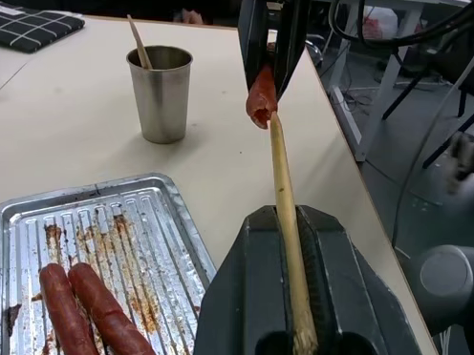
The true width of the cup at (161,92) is 5 cm.
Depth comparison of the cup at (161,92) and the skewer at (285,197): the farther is the cup.
